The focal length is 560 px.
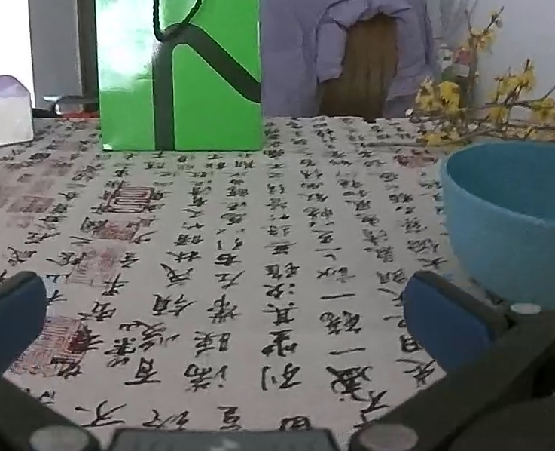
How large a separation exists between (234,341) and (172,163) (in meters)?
0.32

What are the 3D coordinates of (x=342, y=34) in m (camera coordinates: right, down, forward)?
(0.156, -0.438, 1.251)

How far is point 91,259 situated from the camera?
387 mm

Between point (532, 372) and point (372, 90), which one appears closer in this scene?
point (532, 372)

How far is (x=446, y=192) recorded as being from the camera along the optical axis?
1.081 ft

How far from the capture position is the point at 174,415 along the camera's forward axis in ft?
0.83

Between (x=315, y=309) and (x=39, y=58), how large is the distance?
3.02 metres

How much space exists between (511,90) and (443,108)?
0.274 feet

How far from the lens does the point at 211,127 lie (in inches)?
24.18

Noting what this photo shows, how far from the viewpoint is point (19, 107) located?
61.9 cm

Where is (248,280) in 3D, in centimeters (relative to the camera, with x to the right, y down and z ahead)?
(-1.8, 3.6, 37.1)

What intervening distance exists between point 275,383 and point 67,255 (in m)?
0.20

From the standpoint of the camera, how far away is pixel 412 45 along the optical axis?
4.013ft

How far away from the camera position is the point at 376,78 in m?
1.26

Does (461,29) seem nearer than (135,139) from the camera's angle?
No

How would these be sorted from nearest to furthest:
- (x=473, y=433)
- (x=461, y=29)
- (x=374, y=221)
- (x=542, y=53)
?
(x=473, y=433), (x=374, y=221), (x=542, y=53), (x=461, y=29)

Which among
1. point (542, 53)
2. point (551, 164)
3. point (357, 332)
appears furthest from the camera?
point (542, 53)

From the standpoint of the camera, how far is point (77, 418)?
245mm

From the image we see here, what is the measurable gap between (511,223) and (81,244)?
297 millimetres

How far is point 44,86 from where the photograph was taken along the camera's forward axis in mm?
2977

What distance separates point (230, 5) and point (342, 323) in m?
0.38

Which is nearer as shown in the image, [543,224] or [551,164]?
[543,224]

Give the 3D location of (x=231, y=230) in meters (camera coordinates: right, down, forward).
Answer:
(-0.036, 0.004, 0.441)
